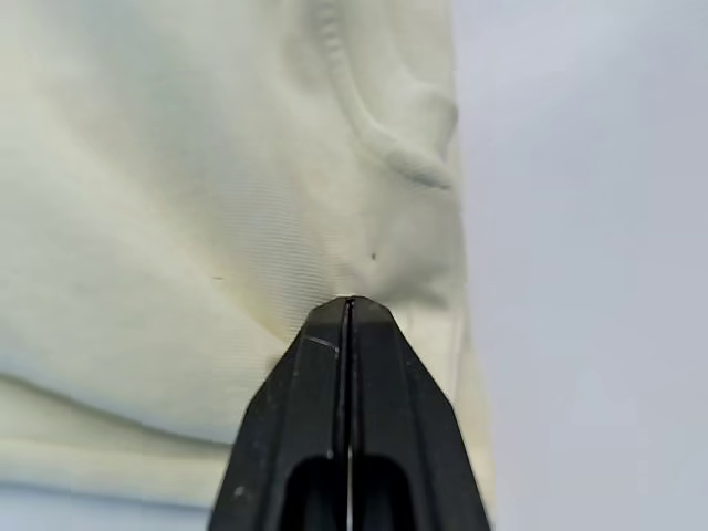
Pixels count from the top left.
Q: Distance, pixel (55,353) to pixel (383,287)? Answer in inches. Tell me briefly.
A: About 3.2 inches apart.
Q: What depth would a depth sensor at the camera report for pixel (288,268)? Answer in inches. Answer in a sentence.
A: Its depth is about 3.4 inches.
Q: Camera-to-pixel (383,287) range? Answer in inches. Tell me briefly.
A: Around 3.9 inches.
Q: i need the depth for pixel (422,236)
Answer in inches. Answer in a sentence.
A: That's 4.0 inches.
Q: Tell me the distance from the viewpoint to pixel (427,186). Answer in inches. Tell me briefly.
A: 4.1 inches from the camera.
Q: Who's farther from the camera here, pixel (55,353) or pixel (431,180)? Tell me briefly.
A: Farther: pixel (431,180)
Q: For this image, determine the depth of pixel (418,270). Answer in inches. Tell me briefly.
A: Maybe 4.0 inches.
